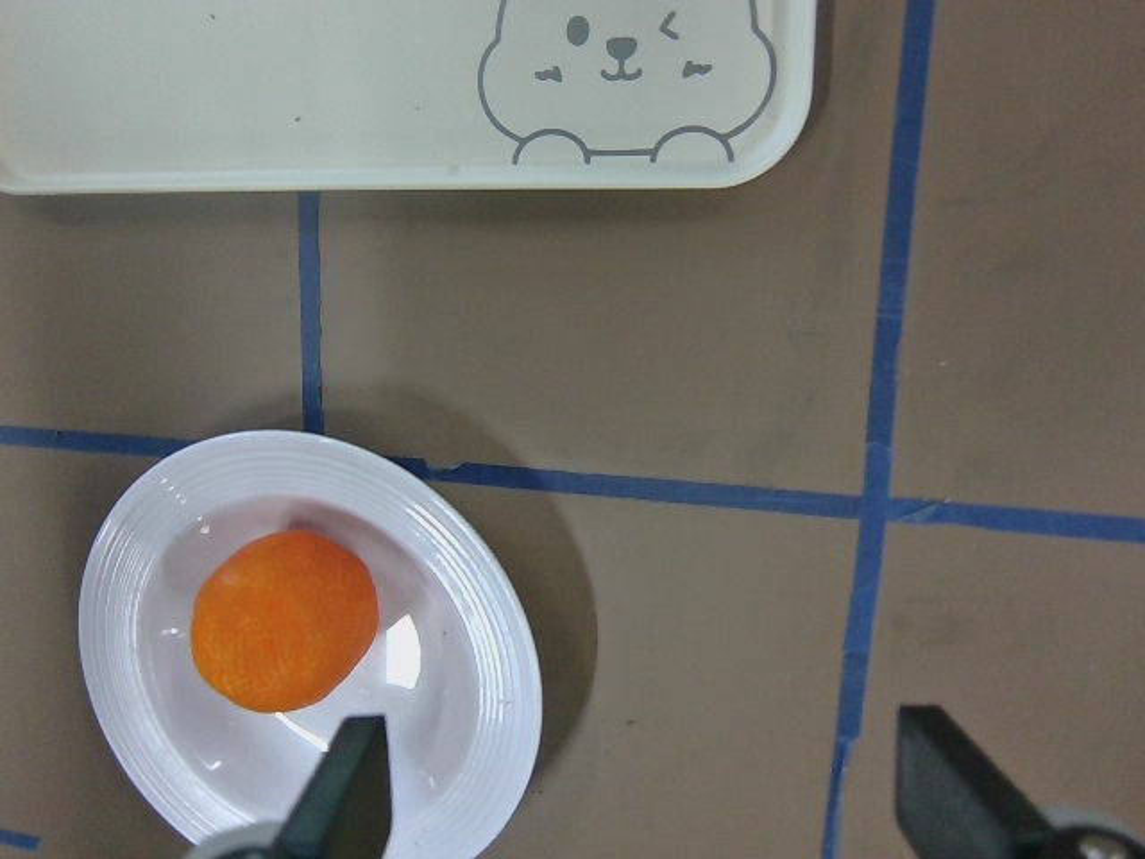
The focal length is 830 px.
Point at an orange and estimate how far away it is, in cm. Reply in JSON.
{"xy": [283, 625], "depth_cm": 32.6}
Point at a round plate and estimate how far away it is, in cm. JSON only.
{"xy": [451, 675], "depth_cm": 37.7}
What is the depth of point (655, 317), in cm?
33.8
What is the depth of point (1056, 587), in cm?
32.4
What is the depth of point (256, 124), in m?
0.35
